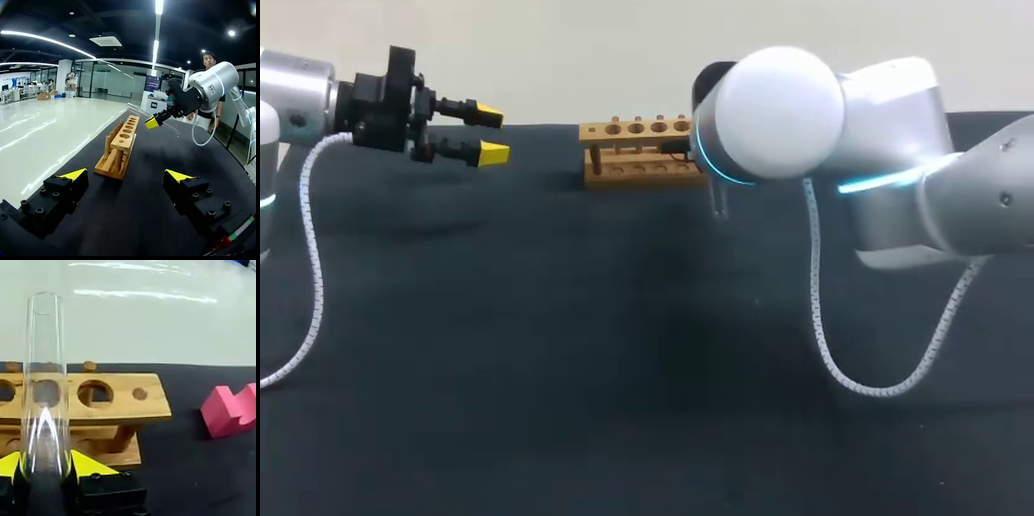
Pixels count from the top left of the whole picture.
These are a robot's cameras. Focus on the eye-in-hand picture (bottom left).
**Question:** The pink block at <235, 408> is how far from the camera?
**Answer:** 22.7 cm

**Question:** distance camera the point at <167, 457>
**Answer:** 21.5 cm

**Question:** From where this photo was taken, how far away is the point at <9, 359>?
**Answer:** 133.0 cm

